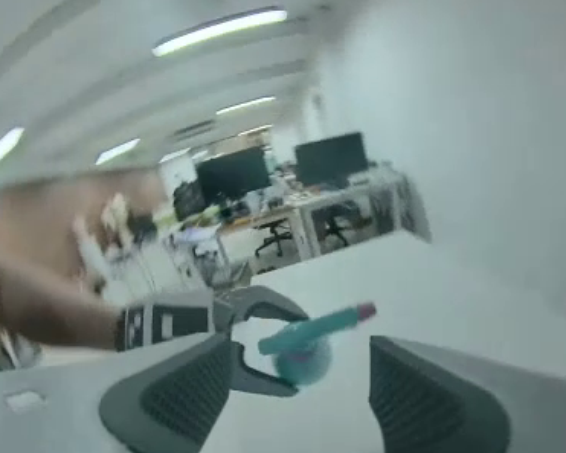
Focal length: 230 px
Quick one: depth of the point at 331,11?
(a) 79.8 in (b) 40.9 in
a

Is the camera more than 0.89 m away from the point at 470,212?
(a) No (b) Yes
b

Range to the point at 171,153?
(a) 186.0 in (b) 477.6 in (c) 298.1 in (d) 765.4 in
a

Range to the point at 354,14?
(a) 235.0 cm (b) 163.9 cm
b

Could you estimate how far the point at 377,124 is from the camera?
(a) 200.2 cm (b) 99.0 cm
a

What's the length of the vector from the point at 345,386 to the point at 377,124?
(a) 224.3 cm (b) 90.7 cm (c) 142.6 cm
a

